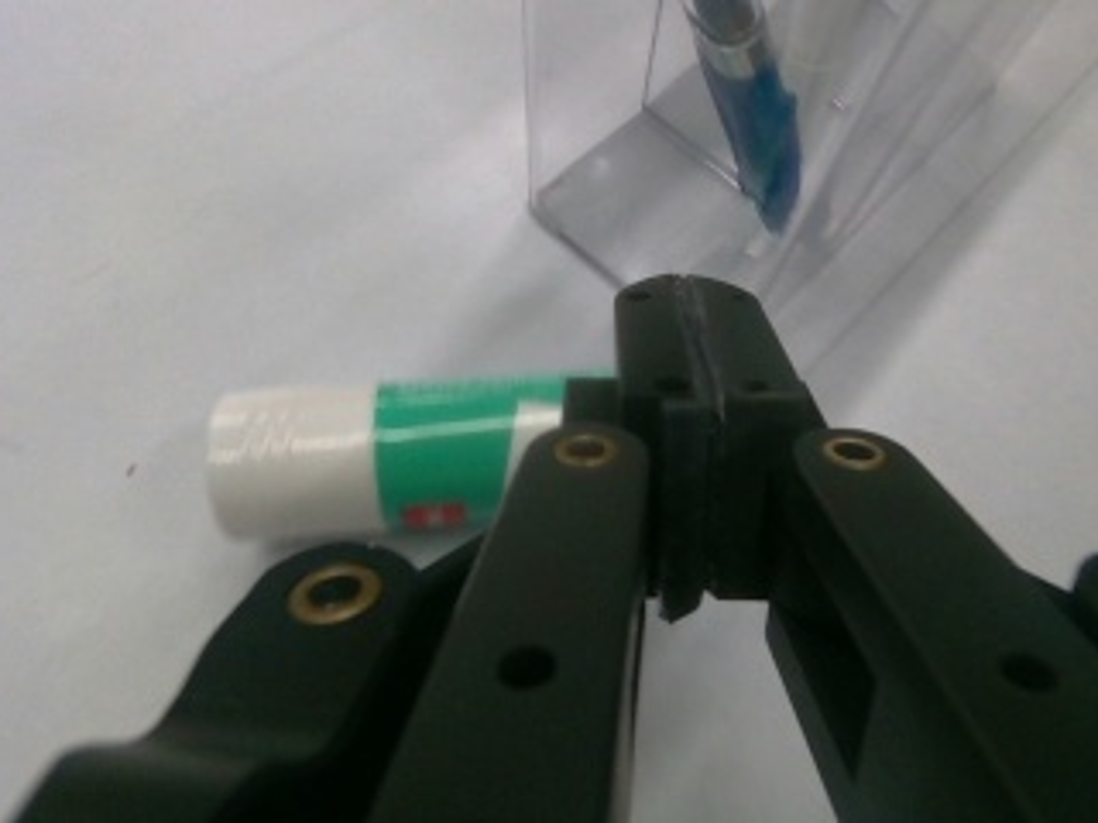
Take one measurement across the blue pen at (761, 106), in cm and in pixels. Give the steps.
Physical span: about 1.4 cm
Edge pixels: (720, 121), (794, 96)
Span in the image = sqrt((794 - 720)^2 + (121 - 96)^2) = 78 px
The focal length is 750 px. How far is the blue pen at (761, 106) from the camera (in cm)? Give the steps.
Depth = focal length * physical span / span in the image = 750 * 1.4 / 78 = 13.5 cm
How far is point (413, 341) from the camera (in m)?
0.15
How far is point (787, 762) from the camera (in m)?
0.13
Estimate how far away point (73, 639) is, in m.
0.12
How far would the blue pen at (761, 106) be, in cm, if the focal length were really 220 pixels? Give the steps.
Depth = focal length * physical span / span in the image = 220 * 1.4 / 78 = 3.9 cm
